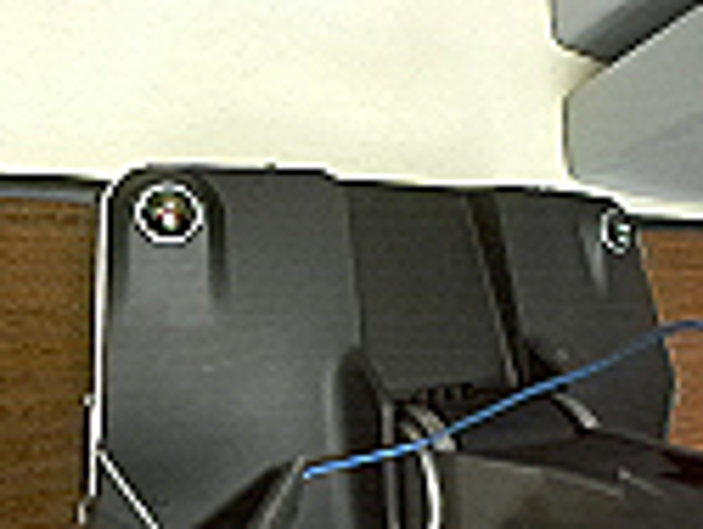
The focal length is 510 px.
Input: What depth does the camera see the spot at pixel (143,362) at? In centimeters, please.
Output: Approx. 42.5 cm.
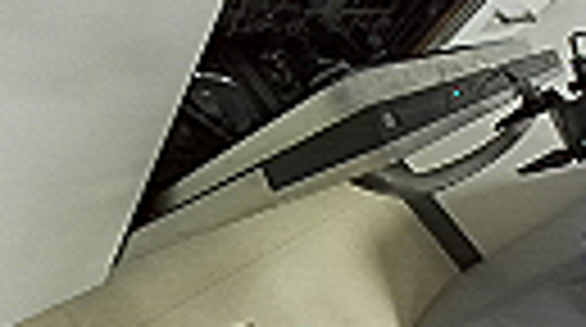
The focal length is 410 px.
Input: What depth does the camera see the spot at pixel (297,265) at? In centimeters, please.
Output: Approx. 121.0 cm.
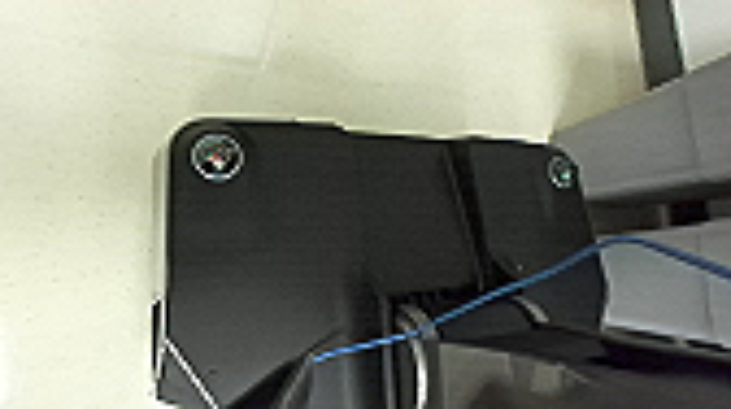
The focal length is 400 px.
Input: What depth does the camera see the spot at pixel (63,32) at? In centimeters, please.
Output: Approx. 66.9 cm.
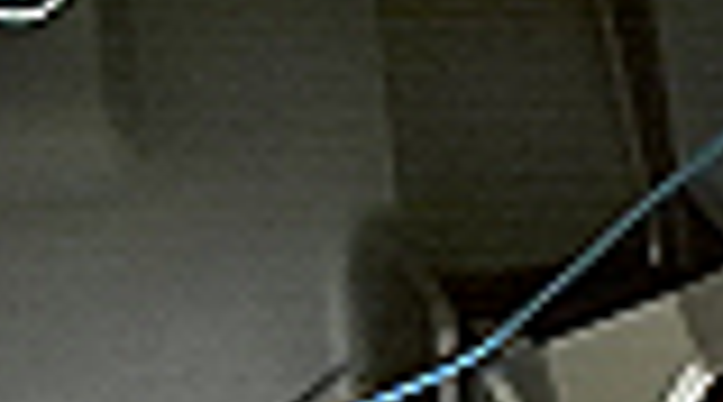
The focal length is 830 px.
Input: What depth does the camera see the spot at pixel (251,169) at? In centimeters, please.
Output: Approx. 40.4 cm.
